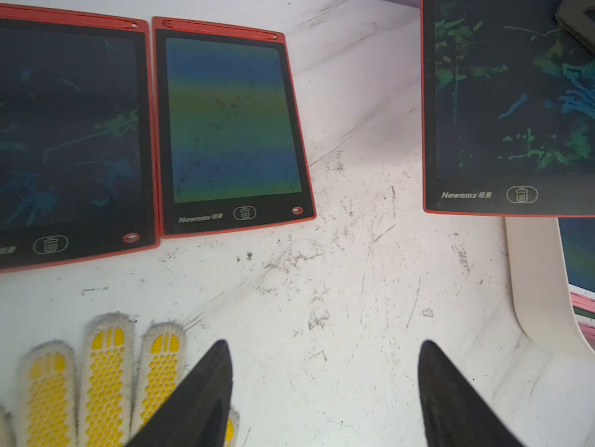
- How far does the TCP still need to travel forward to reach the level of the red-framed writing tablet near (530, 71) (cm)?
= 17.9
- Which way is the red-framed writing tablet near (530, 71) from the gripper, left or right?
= right
